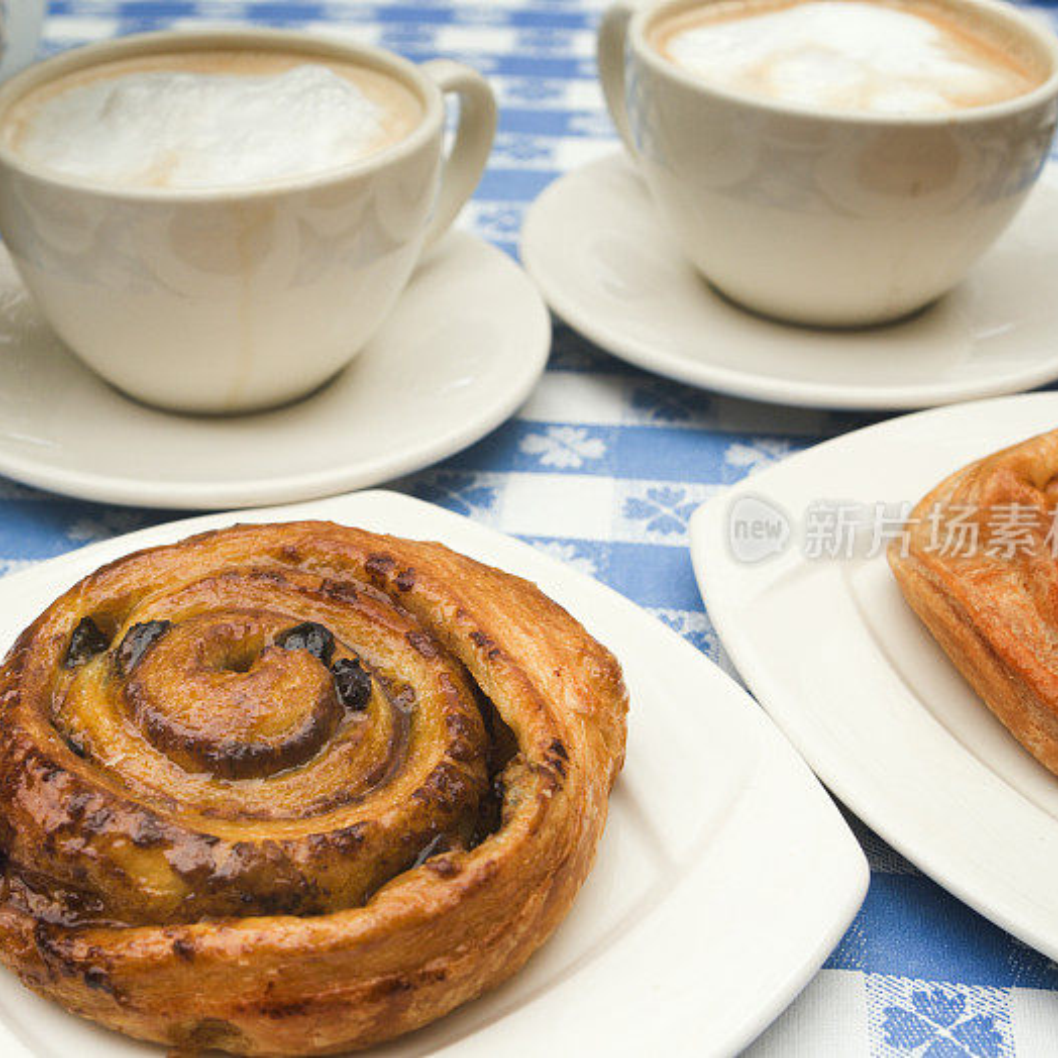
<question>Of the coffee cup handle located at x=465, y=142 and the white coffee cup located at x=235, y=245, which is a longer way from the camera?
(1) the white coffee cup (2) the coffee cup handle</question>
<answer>(2) the coffee cup handle</answer>
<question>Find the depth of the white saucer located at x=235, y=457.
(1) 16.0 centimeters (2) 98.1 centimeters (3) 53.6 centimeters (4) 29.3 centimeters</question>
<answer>(3) 53.6 centimeters</answer>
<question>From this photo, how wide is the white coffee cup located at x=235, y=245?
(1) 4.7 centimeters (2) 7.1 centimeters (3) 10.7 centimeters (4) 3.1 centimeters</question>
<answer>(3) 10.7 centimeters</answer>
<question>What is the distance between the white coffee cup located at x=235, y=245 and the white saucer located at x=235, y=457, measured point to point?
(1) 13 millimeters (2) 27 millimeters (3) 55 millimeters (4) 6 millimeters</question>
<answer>(3) 55 millimeters</answer>
